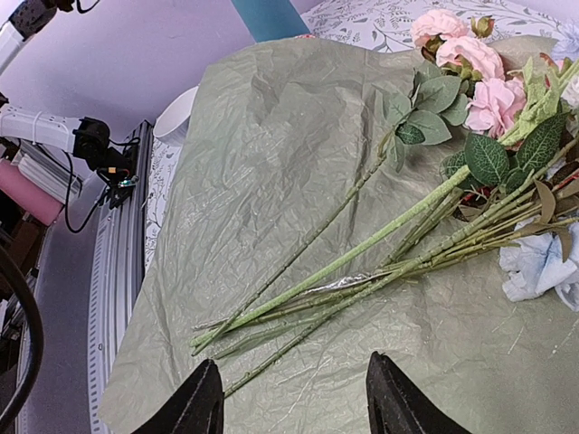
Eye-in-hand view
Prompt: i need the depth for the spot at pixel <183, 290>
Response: Depth: 33.3 cm.

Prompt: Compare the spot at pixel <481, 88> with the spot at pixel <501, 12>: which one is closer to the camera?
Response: The spot at pixel <481, 88> is closest.

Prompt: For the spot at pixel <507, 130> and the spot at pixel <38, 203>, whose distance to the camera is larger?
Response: The spot at pixel <38, 203>, it's more distant.

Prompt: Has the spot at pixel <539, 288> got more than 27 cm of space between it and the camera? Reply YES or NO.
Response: NO.

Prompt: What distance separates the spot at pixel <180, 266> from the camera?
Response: The depth is 35.0 cm.

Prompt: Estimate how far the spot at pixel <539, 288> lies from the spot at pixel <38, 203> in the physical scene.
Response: It comes to 114.2 cm.

